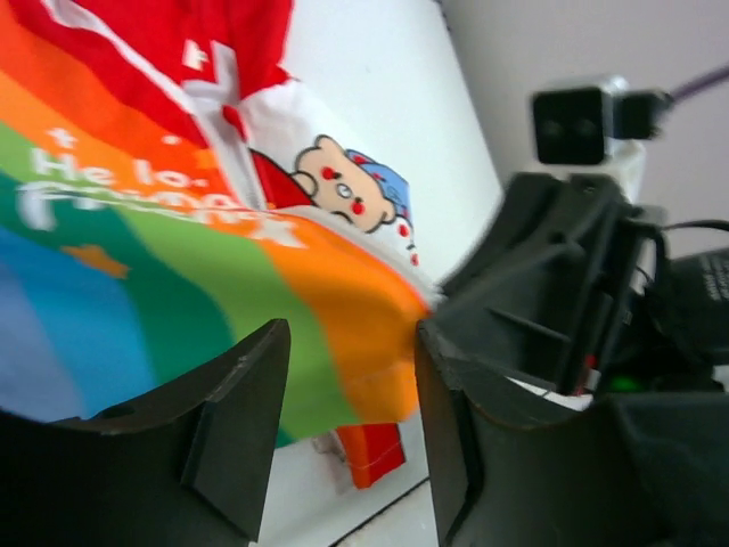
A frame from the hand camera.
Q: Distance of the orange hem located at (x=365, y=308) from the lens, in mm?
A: ~173mm
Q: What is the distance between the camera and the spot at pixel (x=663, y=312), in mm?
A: ~247mm
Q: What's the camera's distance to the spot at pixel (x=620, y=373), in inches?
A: ~11.0in
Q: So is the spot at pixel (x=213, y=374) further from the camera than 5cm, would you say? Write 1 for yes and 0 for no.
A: 1
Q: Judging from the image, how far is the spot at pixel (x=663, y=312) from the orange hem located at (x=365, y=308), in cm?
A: ~18.3cm
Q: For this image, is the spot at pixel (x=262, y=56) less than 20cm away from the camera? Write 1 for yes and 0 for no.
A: 0
